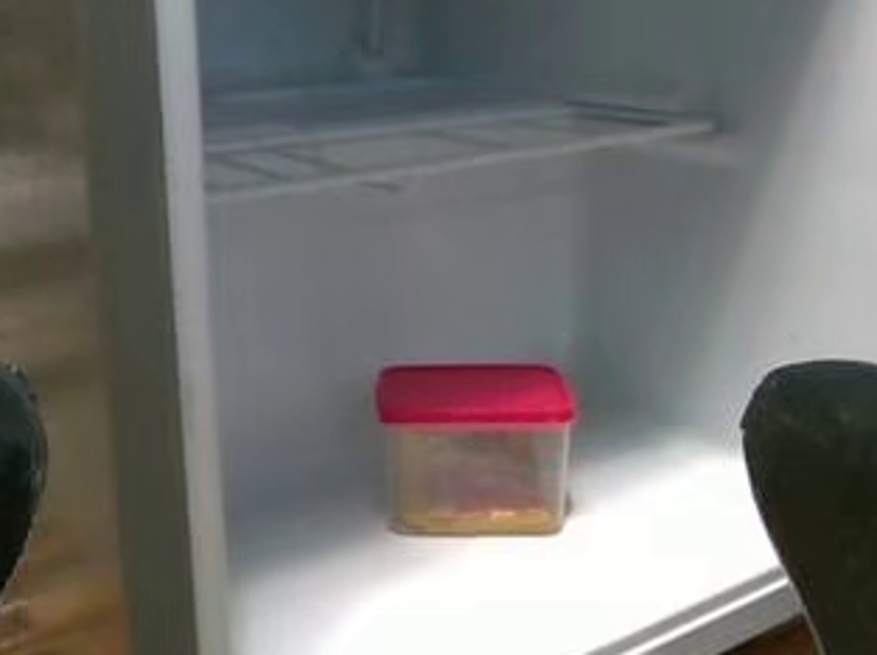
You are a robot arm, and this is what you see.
**Does the red-lidded container at (x=480, y=432) have a width above 3.6 cm?
a) Yes b) No**
a)

**Toward the rack at (x=399, y=130) in the image: is the red-lidded container at (x=480, y=432) moved up or down?
a) down b) up**
b)

